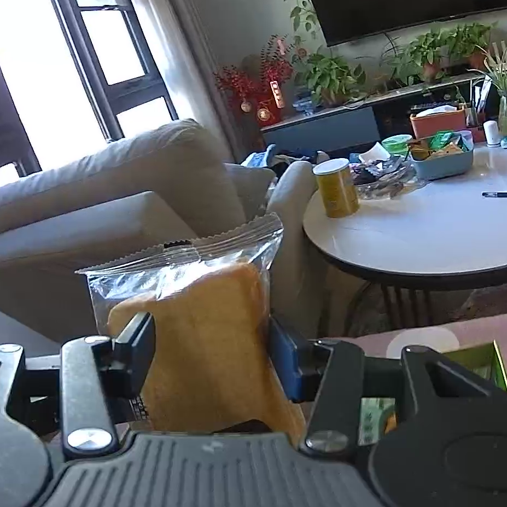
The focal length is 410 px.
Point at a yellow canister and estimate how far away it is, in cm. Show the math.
Pixel: (334, 176)
Endpoints: (329, 160), (344, 216)
Size in pixels = √((344 − 329)² + (216 − 160)²) = 58 px
Actual size ≈ 13.0 cm
Depth = focal length × actual size ÷ size in pixels = 410 × 13.0 ÷ 58 = 91.9 cm
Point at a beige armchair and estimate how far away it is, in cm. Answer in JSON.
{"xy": [161, 186], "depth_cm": 58.0}
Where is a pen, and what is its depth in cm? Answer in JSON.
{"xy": [483, 193], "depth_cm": 70.0}
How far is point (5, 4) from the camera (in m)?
1.399
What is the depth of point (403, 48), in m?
1.989
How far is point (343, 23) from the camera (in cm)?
205.4
